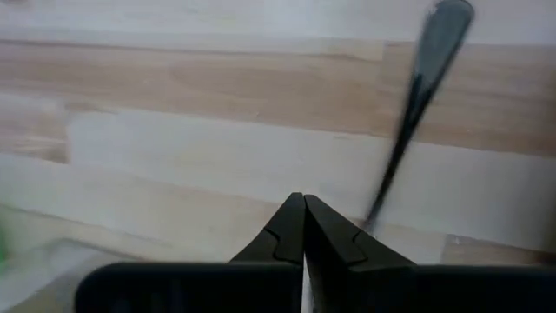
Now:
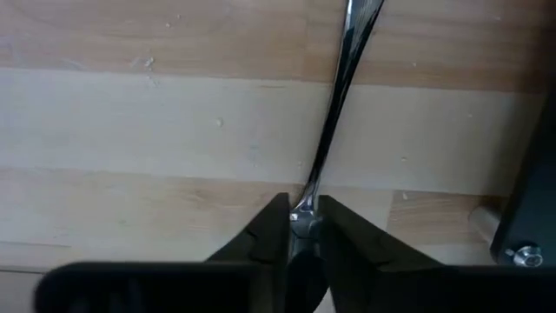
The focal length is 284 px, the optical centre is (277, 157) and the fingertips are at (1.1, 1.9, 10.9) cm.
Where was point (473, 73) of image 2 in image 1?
[527, 140]
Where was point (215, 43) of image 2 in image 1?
[303, 102]
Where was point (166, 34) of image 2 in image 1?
[268, 95]
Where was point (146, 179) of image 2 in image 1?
[236, 199]
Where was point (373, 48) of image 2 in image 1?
[431, 114]
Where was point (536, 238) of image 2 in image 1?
out of view
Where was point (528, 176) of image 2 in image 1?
out of view
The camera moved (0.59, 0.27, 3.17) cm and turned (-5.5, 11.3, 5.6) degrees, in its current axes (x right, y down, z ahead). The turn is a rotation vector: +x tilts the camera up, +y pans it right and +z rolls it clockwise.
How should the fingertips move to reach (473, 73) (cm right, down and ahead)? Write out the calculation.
Match in image 1: (527, 140)
Lens distortion: small
With the camera's turn undone = (527, 140) rotated by (5.5, -11.3, -5.6) degrees = (440, 98)
Parallax in x = 440 - 473 = -33 px
Pixels from centre = 440 - 277 = 163 px
Depth = (focal length · move right - pixels from centre · move ahead) / parallax = (284 · 0.59 - 163 · 3.17) / (-33) = (167.56 - 516.71) / (-33) = -349.15 / (-33) = 10.6 cm
Right of the camera = (x - centre x) · depth / focal length = (473 - 277) · 10.6 / 284 = 7.3 cm
Down from the camera = (y - centre y) · depth / focal length = (73 - 157) · 10.6 / 284 = -3.1 cm
Offset = (right, down, depth) - fingertips = (7.3, -3.1, 10.6) - (1.1, 1.9, 10.9) = (6.2, -5.0, -0.3) cm
Is that point where the fingertips would close? no
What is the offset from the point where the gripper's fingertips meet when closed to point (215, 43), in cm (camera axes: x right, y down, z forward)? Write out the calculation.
Match in image 1: (303, 102)
Lens distortion: small
With the camera's turn undone = (303, 102) rotated by (5.5, -11.3, -5.6) degrees = (240, 73)
Parallax in y = 73 - 43 = 30 px
Pixels from centre = 73 - 157 = -84 px
Depth = (focal length · move down - pixels from centre · move ahead) / parallax = (284 · 0.27 - (-84) · 3.17) / 30 = (76.68 - (-266.28)) / 30 = 342.96 / 30 = 11.4 cm
Right of the camera = (x - centre x) · depth / focal length = (215 - 277) · 11.4 / 284 = -2.5 cm
Down from the camera = (y - centre y) · depth / focal length = (43 - 157) · 11.4 / 284 = -4.6 cm
Offset = (right, down, depth) - fingertips = (-2.5, -4.6, 11.4) - (1.1, 1.9, 10.9) = (-3.6, -6.5, 0.5) cm
Is that point where the fingertips would close? no
